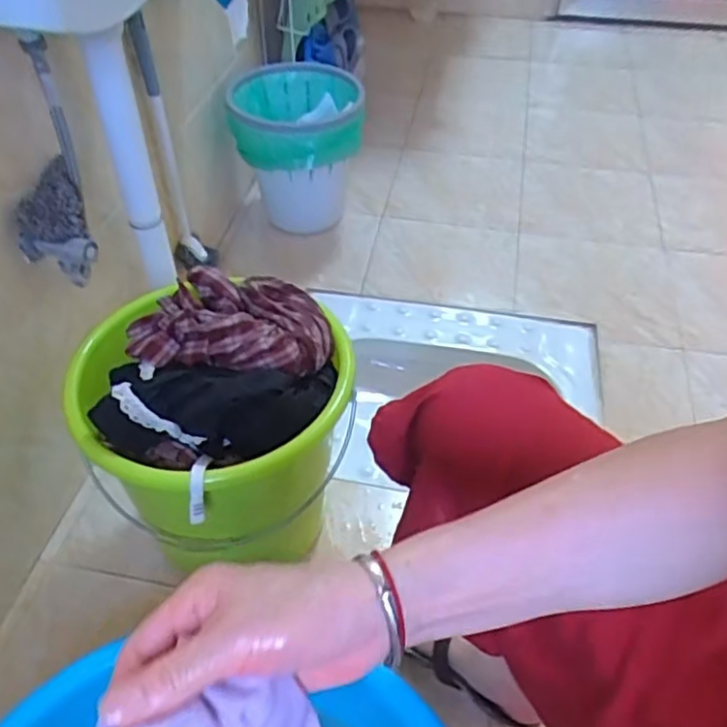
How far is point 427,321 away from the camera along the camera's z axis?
1.234 metres

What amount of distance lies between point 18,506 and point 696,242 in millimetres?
1316

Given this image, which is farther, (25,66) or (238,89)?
(238,89)

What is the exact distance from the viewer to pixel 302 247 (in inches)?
50.91

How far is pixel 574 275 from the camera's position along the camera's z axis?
4.256ft

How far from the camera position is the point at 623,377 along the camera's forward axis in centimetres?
114.8

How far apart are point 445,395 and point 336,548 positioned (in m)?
0.493

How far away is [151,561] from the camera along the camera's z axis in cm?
89.2

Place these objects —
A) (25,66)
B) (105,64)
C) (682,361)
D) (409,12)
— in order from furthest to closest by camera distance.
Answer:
1. (409,12)
2. (682,361)
3. (105,64)
4. (25,66)

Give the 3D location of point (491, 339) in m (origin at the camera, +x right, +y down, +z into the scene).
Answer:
(0.234, -0.043, 1.206)

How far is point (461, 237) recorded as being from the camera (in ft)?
4.539

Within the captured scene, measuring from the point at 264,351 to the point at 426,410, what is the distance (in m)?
0.250

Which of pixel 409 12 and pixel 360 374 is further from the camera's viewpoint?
pixel 409 12

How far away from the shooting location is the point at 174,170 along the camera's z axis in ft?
3.599

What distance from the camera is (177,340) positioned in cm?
72.7

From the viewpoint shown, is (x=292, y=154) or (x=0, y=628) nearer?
(x=0, y=628)

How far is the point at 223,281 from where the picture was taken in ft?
2.452

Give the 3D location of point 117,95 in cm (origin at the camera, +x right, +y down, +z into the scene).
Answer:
(-29.7, -32.4, 80.2)

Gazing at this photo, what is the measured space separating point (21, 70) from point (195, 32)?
1.276 ft

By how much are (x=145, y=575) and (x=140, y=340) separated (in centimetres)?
34.2

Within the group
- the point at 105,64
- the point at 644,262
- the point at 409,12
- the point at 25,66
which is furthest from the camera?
the point at 409,12

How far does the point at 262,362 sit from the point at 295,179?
2.079ft

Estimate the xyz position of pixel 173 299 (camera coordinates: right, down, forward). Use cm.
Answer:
(-21.7, -7.4, 75.6)
